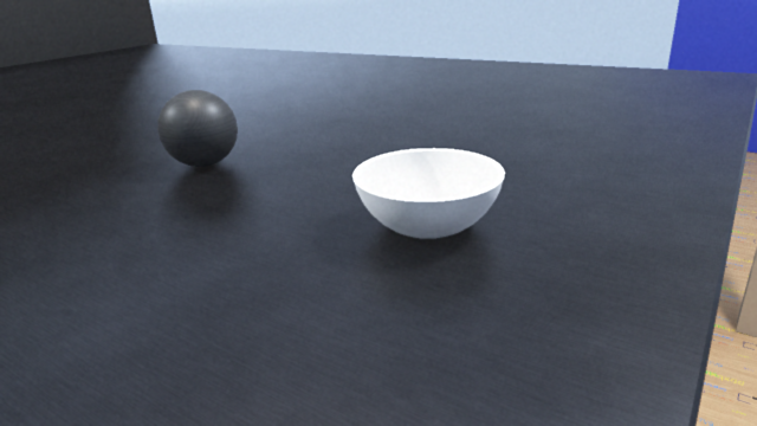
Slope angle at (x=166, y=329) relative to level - 0 deg
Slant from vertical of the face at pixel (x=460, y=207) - 15 deg
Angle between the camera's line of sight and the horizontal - 24 deg
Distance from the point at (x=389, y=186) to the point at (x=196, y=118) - 0.15 metres
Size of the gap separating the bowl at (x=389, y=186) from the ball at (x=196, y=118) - 0.13 metres
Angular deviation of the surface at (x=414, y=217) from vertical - 22 deg
